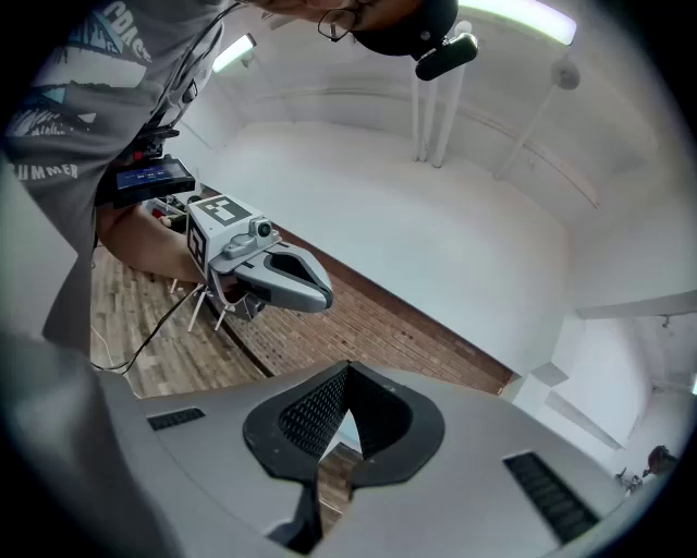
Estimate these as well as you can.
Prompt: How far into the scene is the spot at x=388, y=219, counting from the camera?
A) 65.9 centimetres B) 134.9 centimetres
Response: B) 134.9 centimetres

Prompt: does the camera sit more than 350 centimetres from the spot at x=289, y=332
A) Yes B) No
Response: B) No

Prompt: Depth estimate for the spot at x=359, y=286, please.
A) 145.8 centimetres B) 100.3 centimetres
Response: A) 145.8 centimetres

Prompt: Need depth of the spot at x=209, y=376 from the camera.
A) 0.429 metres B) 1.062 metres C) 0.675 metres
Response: B) 1.062 metres

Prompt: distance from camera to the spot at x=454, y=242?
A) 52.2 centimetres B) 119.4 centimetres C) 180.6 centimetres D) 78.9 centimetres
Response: B) 119.4 centimetres

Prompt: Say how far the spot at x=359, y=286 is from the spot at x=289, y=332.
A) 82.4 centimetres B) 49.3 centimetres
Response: A) 82.4 centimetres

